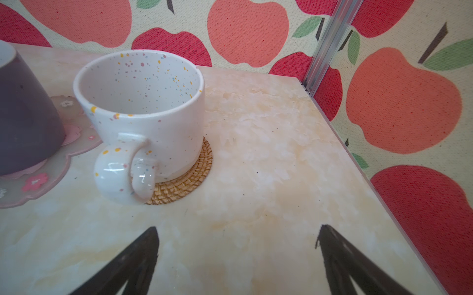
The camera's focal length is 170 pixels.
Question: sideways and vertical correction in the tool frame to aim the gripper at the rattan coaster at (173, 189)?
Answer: Shift 2.7 in left and 1.3 in down.

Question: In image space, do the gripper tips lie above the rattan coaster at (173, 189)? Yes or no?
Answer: No.

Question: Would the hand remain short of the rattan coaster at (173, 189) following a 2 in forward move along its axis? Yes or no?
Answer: yes

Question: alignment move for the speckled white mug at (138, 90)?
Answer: Approximately 4.1 in left and 2.2 in up.

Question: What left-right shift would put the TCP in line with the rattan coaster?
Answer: Close to 2.7 in left.

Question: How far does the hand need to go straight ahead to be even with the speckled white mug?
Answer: 4.5 in ahead.

